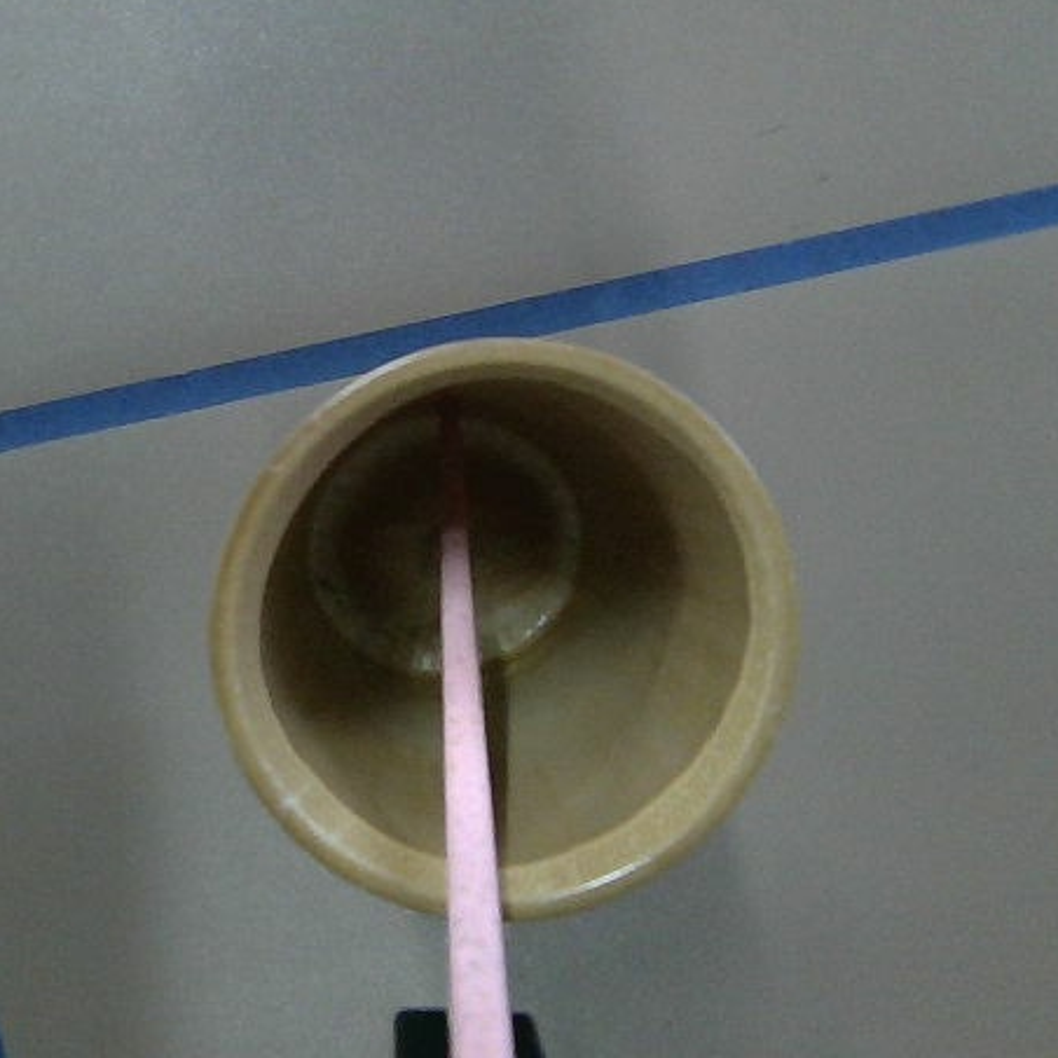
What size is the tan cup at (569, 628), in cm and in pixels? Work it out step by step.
Actual size ≈ 8.5 cm
Edge pixels: (214, 628), (797, 628)
Apparent size = 797 - 214 = 583 px
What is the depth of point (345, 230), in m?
0.277
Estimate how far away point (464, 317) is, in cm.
27.8
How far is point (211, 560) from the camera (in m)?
0.283
